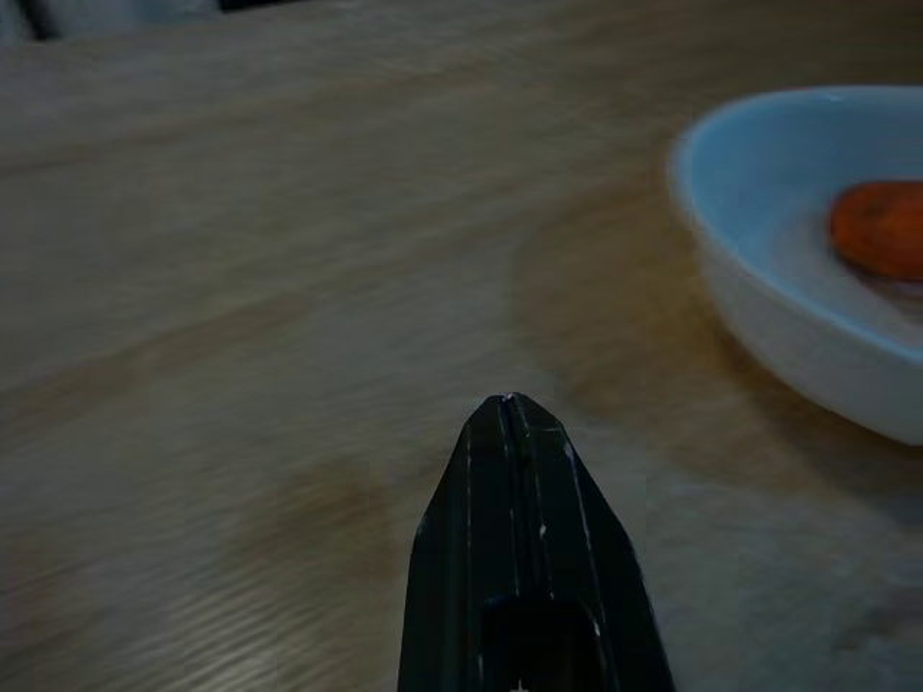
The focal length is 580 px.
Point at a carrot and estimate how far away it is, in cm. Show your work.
Pixel: (876, 219)
Edge pixels: (876, 182), (876, 273)
Size in pixels = 273 - 182 = 91 px
True size ~ 3.0 cm
Distance from the camera = focal length * true size / size in pixels = 580 * 3.0 / 91 = 19.1 cm
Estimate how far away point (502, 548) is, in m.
0.069
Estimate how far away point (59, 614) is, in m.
0.130
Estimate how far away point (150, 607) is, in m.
0.130
